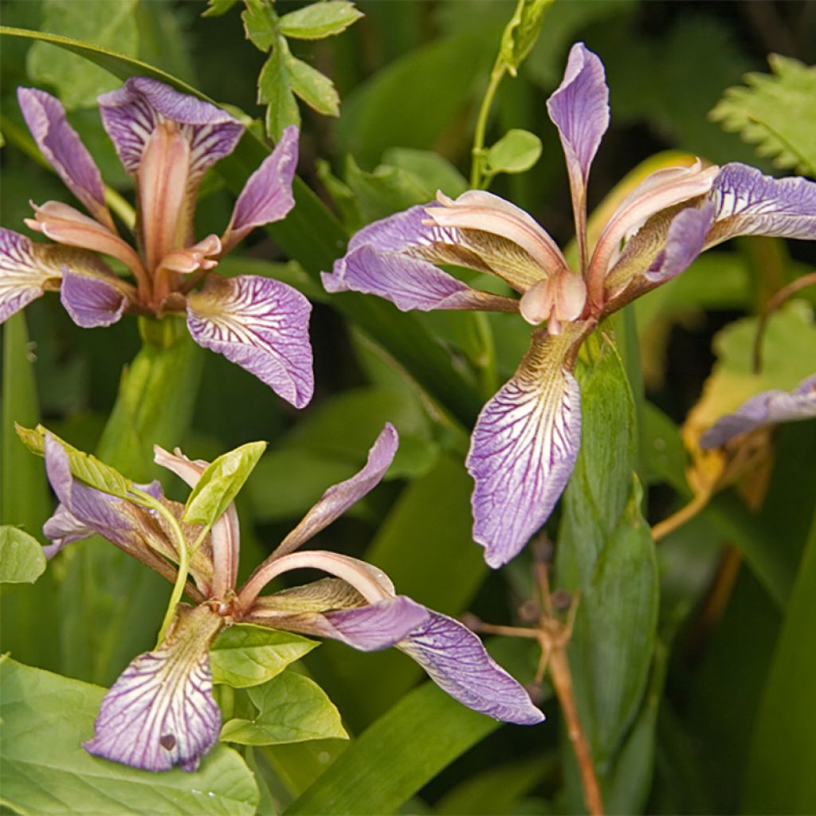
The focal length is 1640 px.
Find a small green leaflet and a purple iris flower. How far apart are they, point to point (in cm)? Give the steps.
Small green leaflet: at (286, 713), depth ≈ 22.9 cm
Purple iris flower: at (321, 609), depth ≈ 23.6 cm
Offset in the image plane ≈ 1.5 cm
Depth offset = 23.6 − 22.9 = 0.7 cm
Straight-line distance = √(offset in the image plane² + depth offset²) = √(1.5² + 0.7²) = 1.7 cm
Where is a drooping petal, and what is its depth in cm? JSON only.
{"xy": [526, 445], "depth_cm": 23.3}
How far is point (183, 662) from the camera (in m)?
0.224
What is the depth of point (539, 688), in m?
0.288
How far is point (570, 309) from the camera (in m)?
0.243
